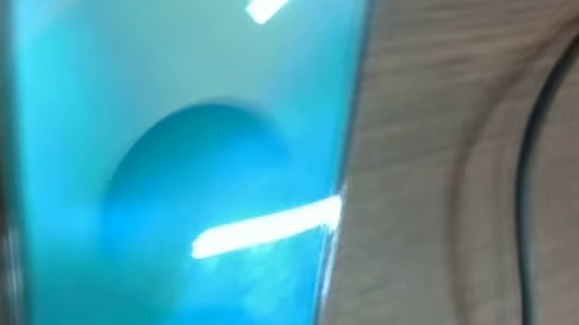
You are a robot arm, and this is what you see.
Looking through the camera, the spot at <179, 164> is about one hundred seven millimetres away.
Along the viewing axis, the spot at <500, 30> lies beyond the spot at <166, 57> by sixty-six millimetres.
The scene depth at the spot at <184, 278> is one hundred sixteen millimetres.
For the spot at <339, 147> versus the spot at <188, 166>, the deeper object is the spot at <339, 147>.
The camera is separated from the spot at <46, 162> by ninety-one millimetres.
